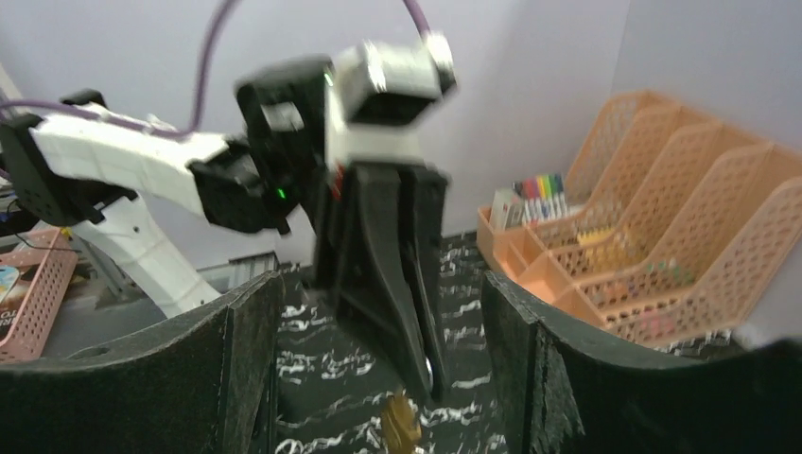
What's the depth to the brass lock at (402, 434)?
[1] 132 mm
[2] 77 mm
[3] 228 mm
3
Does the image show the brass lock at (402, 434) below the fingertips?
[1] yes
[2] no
1
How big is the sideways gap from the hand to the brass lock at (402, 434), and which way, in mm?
right: 8 mm
